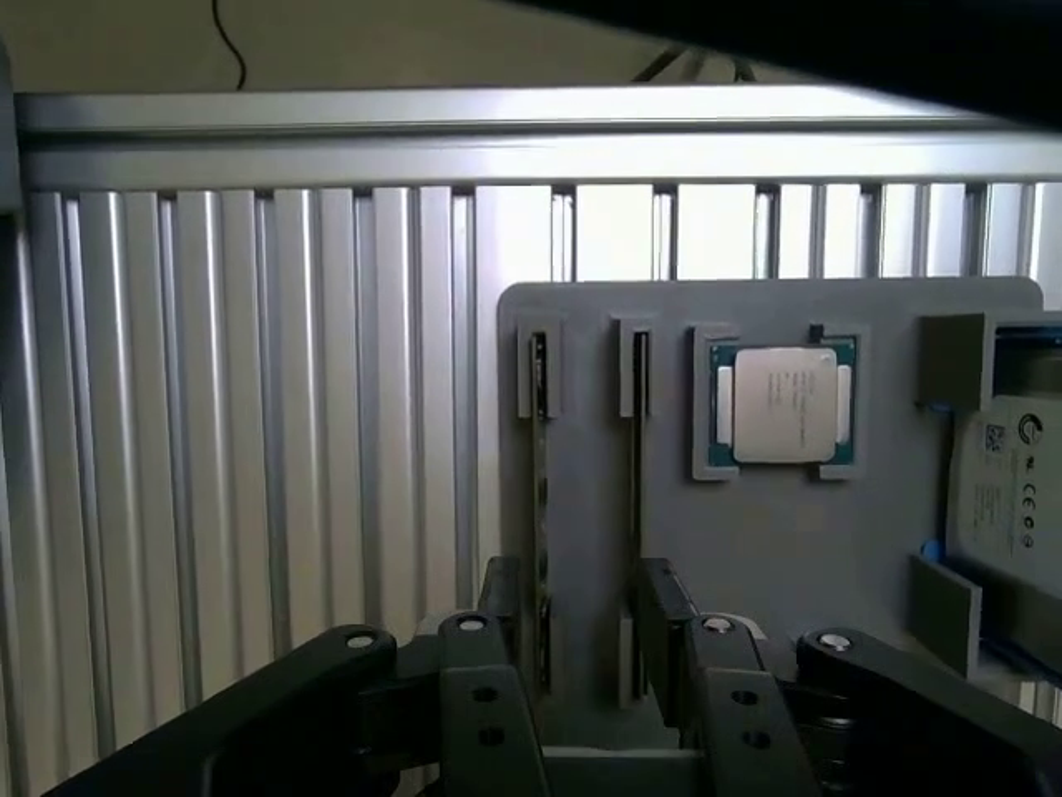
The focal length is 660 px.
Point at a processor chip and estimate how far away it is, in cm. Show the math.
Position in the image: (784, 386)
Edge pixels: (784, 347), (784, 462)
Apparent size = 462 - 347 = 115 px
Actual size ≈ 4.2 cm
Depth = focal length × actual size / apparent size = 660 × 4.2 / 115 = 24.1 cm
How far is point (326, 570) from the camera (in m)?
0.272
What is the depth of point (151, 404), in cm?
27.0
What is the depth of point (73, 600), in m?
0.277
